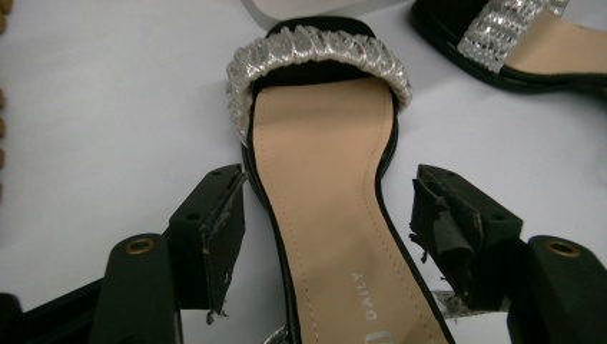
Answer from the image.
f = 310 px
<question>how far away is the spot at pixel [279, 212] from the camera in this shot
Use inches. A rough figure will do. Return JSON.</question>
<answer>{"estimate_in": 5}</answer>
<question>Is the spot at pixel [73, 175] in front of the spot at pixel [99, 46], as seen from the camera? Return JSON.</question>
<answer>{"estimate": true}</answer>
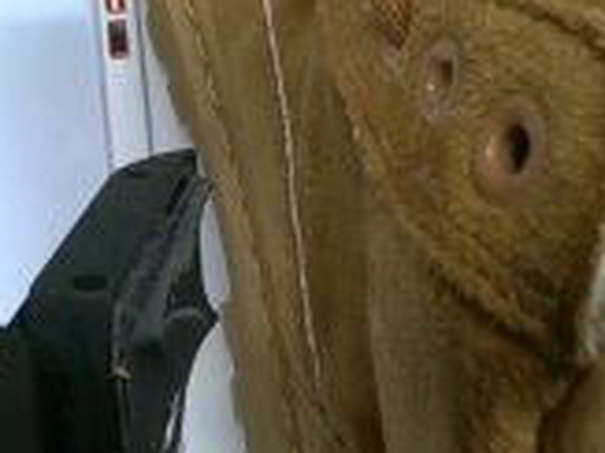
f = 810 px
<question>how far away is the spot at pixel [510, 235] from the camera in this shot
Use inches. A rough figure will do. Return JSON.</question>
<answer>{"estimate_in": 3}</answer>
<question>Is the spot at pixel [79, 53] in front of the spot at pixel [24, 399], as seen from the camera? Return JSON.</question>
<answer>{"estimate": false}</answer>
